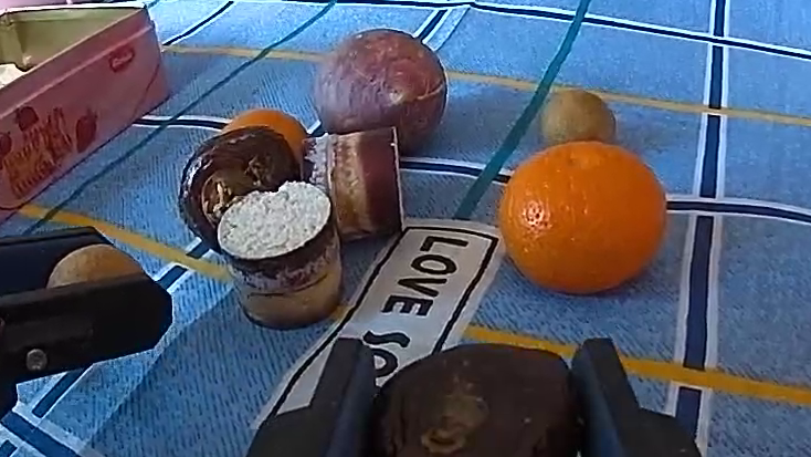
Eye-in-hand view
Q: Is the dark brown fruit @ <477, 445> farther from or closer to the camera than the oranges? State which.
A. closer B. farther
A: A.
Q: Is one of the oranges wider than what fits between fingers that open to 0.1 metres?
A. Yes B. No
A: B.
Q: Measured from the oranges, is the dark brown fruit @ <477, 445> up or down in the camera frame?
A. down B. up
A: A.
